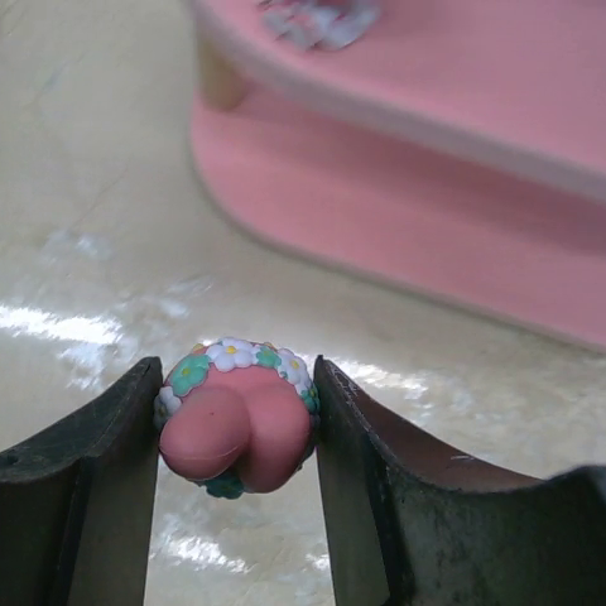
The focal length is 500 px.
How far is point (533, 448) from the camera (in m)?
0.331
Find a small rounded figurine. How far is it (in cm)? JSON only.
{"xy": [237, 407], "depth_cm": 10.6}
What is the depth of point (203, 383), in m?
0.116
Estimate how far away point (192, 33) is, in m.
0.377
